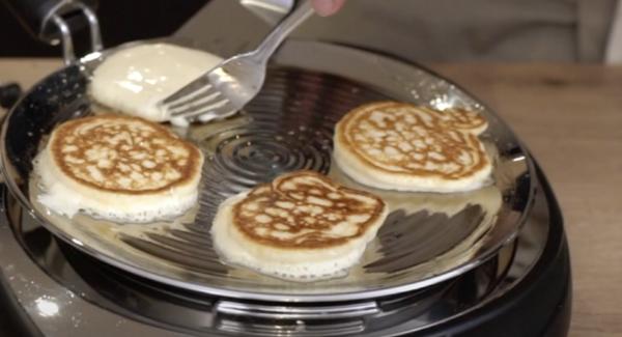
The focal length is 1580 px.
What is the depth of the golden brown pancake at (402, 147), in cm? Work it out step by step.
Edge pixels: (333, 143), (492, 157)
True span ~ 9.1 cm
Span in pixels = sqrt((492 - 333)**2 + (157 - 143)**2) = 160 px
Distance = focal length * true span / span in pixels = 1580 * 9.1 / 160 = 89.9 cm
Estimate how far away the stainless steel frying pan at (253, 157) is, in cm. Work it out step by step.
Edge pixels: (3, 170), (534, 170)
True span ~ 29.3 cm
Span in pixels = 534 - 3 = 531 px
Distance = focal length * true span / span in pixels = 1580 * 29.3 / 531 = 87.2 cm
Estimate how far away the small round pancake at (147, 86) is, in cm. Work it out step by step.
Edge pixels: (88, 91), (222, 58)
True span ~ 8.3 cm
Span in pixels = sqrt((222 - 88)**2 + (91 - 58)**2) = 138 px
Distance = focal length * true span / span in pixels = 1580 * 8.3 / 138 = 95.0 cm
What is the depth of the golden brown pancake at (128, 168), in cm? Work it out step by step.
Edge pixels: (35, 159), (201, 177)
True span ~ 9.0 cm
Span in pixels = sqrt((201 - 35)**2 + (177 - 159)**2) = 167 px
Distance = focal length * true span / span in pixels = 1580 * 9.0 / 167 = 85.1 cm
